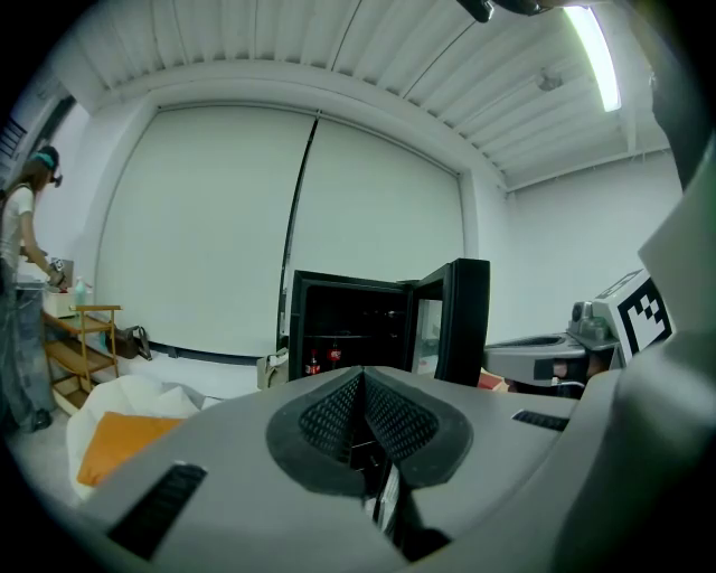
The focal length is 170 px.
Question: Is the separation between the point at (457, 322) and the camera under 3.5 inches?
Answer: no

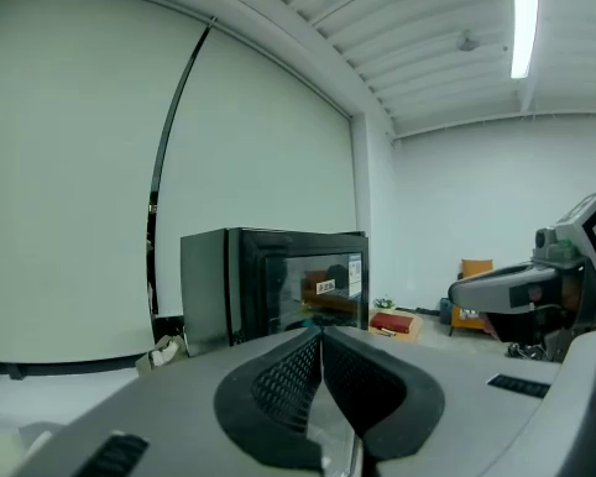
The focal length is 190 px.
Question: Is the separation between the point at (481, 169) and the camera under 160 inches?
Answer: yes

